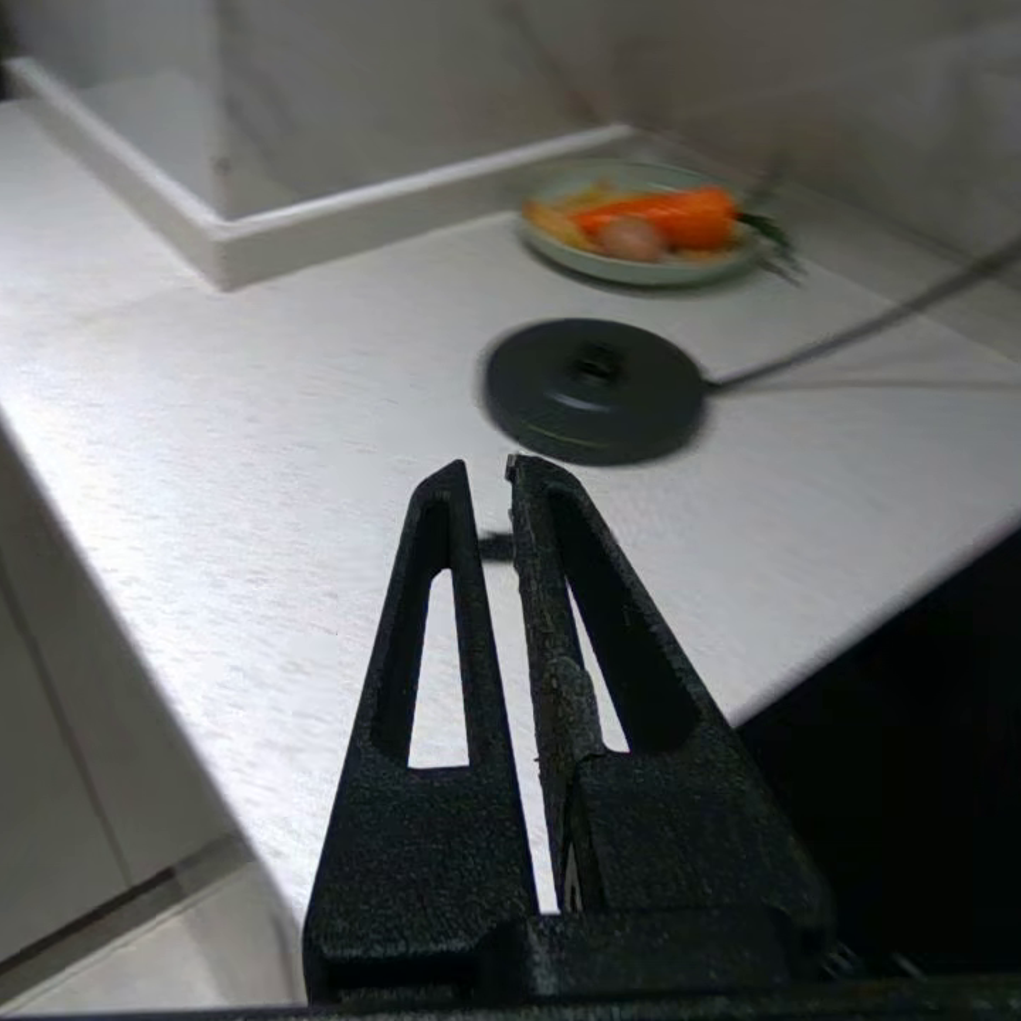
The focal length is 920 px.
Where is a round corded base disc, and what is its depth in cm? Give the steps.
Location: (594, 387)
Edges: (484, 392), (706, 392)
Apparent span = 706 − 484 = 222 px
Physical span ≈ 12.8 cm
Distance from the camera = focal length × physical span / apparent span = 920 × 12.8 / 222 = 53.0 cm
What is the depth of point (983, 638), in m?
0.413
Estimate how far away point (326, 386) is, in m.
0.558
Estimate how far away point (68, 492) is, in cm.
48.3
